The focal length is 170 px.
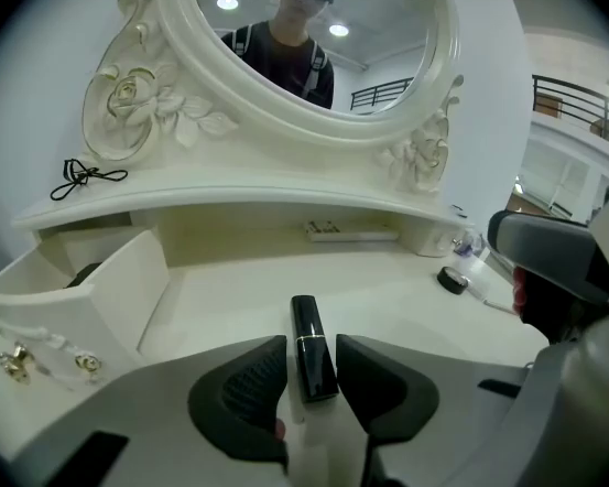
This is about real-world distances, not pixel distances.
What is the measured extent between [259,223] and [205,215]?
8.0 centimetres

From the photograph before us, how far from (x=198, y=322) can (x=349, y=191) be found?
7.36 inches

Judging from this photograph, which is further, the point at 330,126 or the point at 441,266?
the point at 441,266

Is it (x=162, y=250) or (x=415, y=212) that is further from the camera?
(x=415, y=212)

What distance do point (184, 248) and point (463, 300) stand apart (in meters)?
0.394

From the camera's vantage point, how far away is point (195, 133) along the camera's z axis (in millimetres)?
172

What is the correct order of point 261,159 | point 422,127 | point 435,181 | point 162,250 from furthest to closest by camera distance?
1. point 435,181
2. point 422,127
3. point 261,159
4. point 162,250

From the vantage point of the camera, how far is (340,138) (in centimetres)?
22.1

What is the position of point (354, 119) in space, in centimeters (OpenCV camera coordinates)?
(7.1, -18.6, 21.3)

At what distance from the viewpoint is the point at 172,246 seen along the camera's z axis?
0.617 ft

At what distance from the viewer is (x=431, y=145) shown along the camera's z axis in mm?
275

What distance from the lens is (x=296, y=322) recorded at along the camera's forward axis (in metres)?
0.112

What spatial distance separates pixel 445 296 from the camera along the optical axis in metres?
0.181

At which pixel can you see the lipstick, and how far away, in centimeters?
(312, 346), 9.7 centimeters

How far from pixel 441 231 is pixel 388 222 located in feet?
0.354

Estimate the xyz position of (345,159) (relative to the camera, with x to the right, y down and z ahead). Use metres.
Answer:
(0.065, -0.138, 0.254)

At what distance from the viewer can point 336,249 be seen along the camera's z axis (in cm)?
24.6

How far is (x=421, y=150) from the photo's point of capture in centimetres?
27.8
